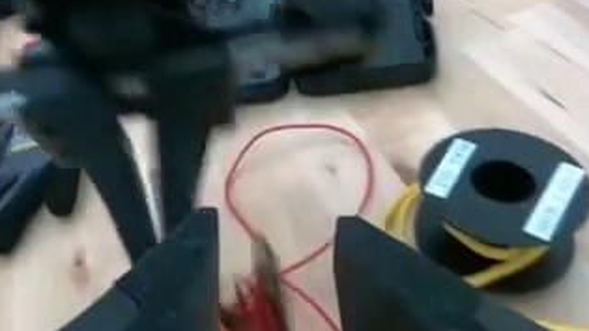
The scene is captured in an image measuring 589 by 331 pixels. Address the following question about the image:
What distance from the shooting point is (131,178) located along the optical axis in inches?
7.38

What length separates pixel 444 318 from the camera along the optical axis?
0.233 ft

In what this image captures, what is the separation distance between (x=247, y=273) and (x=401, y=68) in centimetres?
16.4

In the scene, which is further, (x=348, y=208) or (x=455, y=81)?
(x=455, y=81)

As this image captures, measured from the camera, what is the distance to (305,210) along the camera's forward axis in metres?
0.331

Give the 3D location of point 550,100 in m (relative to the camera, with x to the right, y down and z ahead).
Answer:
(0.143, -0.037, 0.357)

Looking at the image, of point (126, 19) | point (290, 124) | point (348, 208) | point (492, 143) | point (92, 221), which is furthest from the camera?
point (290, 124)

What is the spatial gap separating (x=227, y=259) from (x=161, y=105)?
147 millimetres

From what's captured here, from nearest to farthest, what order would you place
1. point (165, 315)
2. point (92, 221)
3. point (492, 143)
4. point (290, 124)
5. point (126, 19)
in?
point (165, 315) < point (126, 19) < point (492, 143) < point (92, 221) < point (290, 124)

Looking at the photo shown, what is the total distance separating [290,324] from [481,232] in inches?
3.72

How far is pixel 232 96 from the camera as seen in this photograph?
8.30 inches

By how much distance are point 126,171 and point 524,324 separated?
14.1 centimetres

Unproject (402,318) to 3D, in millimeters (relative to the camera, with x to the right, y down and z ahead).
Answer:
(13, 19, 78)

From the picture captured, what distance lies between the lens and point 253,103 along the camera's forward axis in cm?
40.8

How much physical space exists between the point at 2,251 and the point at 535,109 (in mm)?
317

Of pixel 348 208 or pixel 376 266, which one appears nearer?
pixel 376 266

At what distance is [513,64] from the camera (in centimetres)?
38.6

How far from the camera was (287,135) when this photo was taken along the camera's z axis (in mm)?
379

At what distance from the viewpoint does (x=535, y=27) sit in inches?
16.11

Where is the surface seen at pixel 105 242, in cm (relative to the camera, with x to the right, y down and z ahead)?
(-10.9, 4.4, 34.0)

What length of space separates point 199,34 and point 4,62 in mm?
407

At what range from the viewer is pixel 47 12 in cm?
18.0
